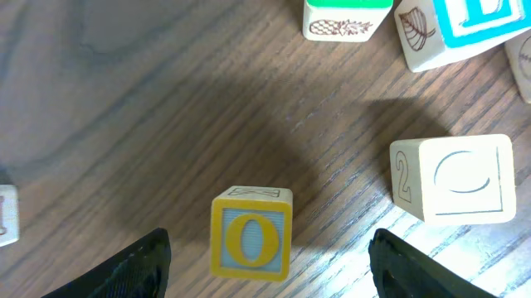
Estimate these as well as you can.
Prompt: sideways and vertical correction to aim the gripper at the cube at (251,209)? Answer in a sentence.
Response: Aiming the tool tip at the cube at (251,209) without moving forward requires 0.5 cm to the left and 1.1 cm up.

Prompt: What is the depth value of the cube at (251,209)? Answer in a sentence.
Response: Judging by eye, the cube at (251,209) is 9.5 cm from the camera.

